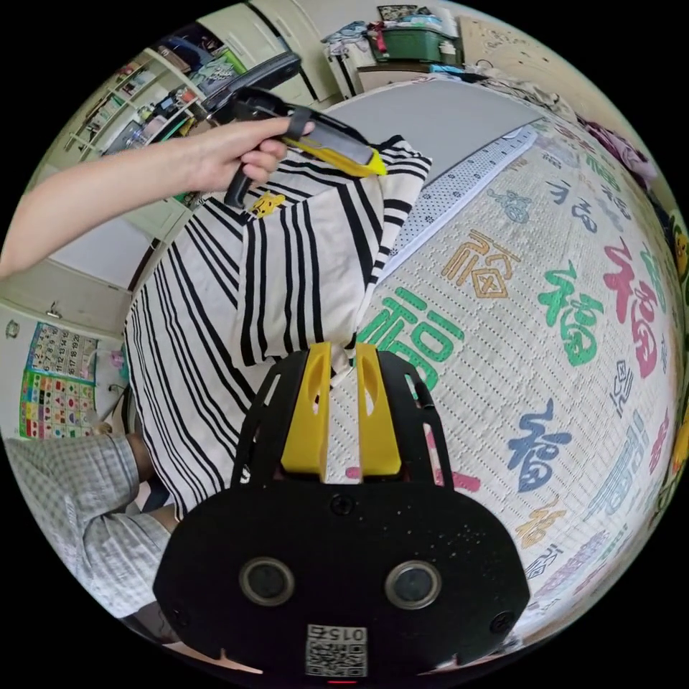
Distance to pixel [176, 349] exceeds distance to pixel [392, 268] by how much? Answer: 63 millimeters
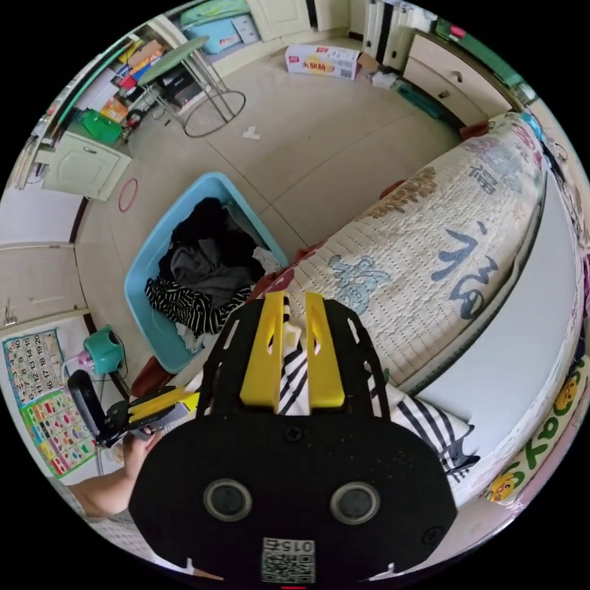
Distance to pixel [278, 213] exceeds distance to pixel [153, 252] by how much? Answer: 163 millimeters
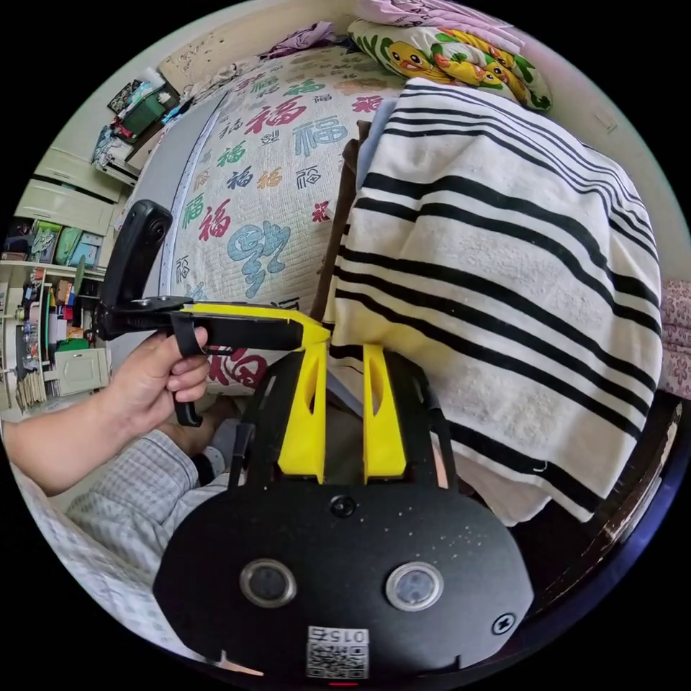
Distance to pixel [199, 273] exceeds distance to pixel [316, 515] by how much? Answer: 363 millimeters
